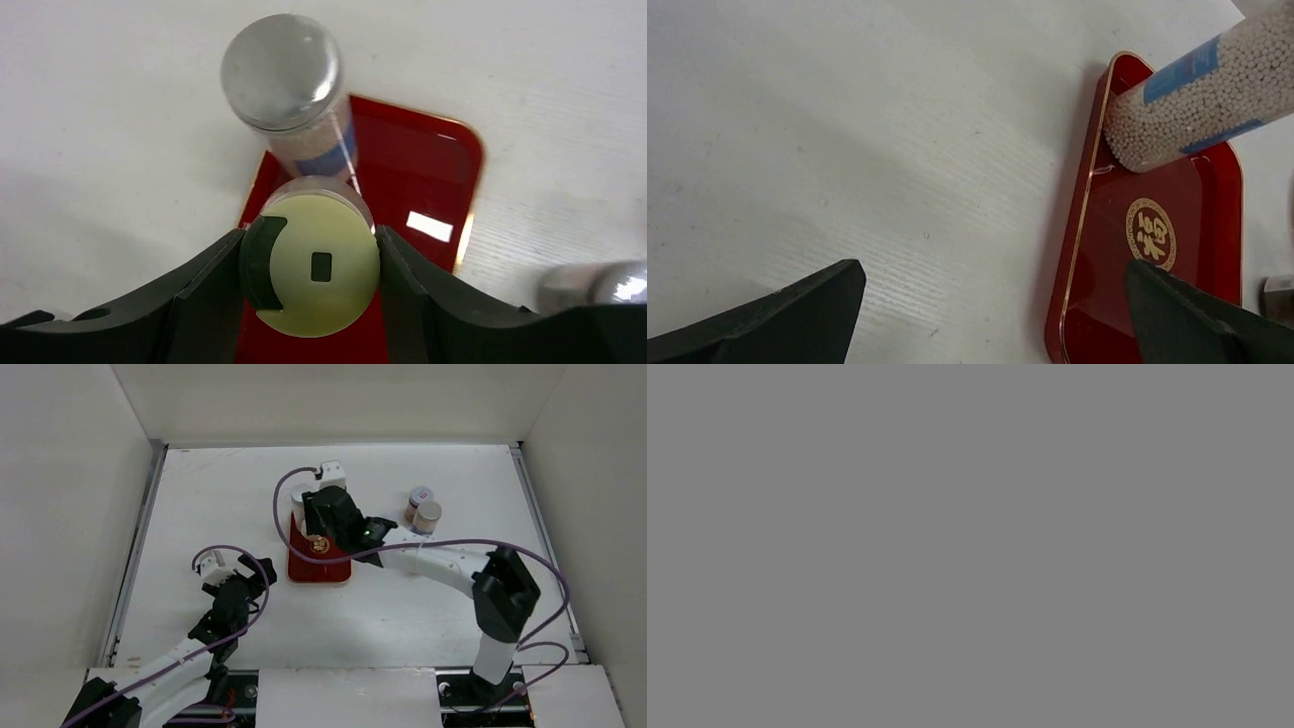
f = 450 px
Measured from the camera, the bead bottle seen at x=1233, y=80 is 0.24 m away.
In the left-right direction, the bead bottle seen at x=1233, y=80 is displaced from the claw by 0.13 m right.
